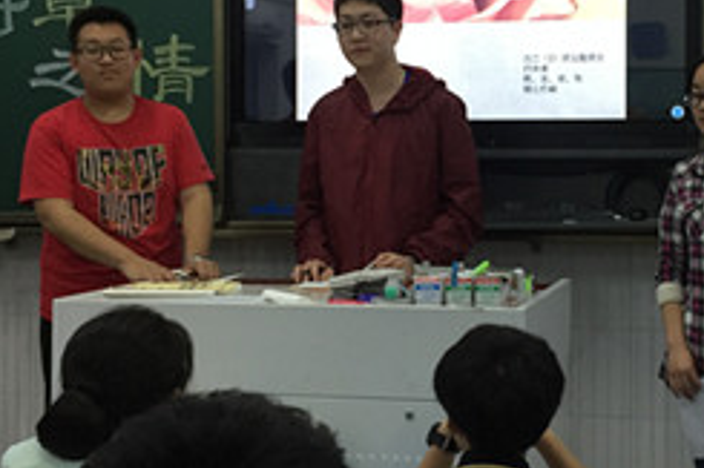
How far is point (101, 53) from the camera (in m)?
3.28
